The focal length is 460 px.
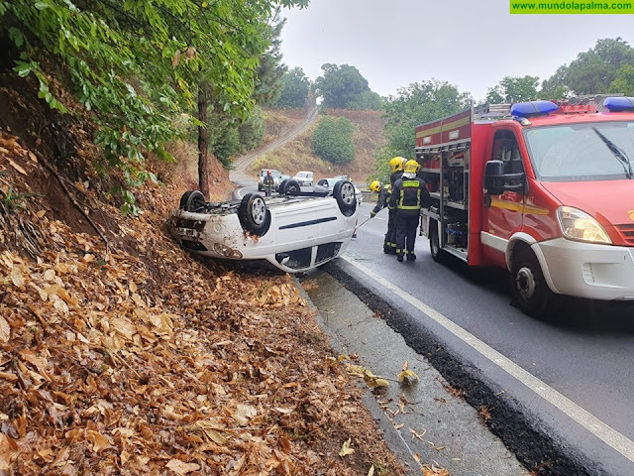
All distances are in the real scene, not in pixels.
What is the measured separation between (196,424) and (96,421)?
0.50m

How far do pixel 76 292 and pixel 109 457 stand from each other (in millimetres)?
1686

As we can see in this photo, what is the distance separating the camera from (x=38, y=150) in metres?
4.64

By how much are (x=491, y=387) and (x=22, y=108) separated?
5.21 metres

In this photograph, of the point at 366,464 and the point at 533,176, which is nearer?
the point at 366,464

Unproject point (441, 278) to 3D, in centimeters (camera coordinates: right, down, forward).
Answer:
(195, 63, 723)

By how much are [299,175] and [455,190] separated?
3220cm

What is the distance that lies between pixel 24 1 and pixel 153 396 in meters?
2.61

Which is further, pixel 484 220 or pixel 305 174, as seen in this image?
pixel 305 174

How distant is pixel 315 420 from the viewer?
9.78ft

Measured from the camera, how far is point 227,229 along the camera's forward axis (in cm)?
598

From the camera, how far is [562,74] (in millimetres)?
50281

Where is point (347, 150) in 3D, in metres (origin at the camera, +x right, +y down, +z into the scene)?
(4.74, -13.76, 72.44)

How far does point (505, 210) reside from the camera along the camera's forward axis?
574 cm

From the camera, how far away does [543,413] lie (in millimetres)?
3291

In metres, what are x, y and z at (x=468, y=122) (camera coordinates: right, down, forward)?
(2.14, -1.64, 6.54)

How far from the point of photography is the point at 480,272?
7531 millimetres

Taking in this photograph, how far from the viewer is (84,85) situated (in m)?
3.58

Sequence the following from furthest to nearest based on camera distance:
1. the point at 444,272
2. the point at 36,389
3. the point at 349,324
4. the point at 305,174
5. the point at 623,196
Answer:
the point at 305,174 → the point at 444,272 → the point at 349,324 → the point at 623,196 → the point at 36,389

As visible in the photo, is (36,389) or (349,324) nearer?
(36,389)

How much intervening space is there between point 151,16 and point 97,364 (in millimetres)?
2738

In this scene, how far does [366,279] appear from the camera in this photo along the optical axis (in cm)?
726

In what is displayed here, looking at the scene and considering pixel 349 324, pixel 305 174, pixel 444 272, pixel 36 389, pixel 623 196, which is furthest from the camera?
pixel 305 174
